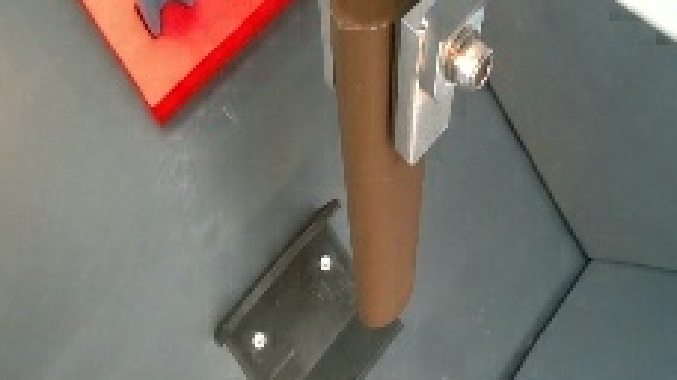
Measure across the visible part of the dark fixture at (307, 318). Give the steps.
Physical span: about 11.2 cm
Edges: (258, 276), (366, 370)
Span in the image = sqrt((366 - 258)^2 + (370 - 276)^2) = 143 px
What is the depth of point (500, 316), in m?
0.477
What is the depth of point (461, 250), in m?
0.471
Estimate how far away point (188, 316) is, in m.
0.391
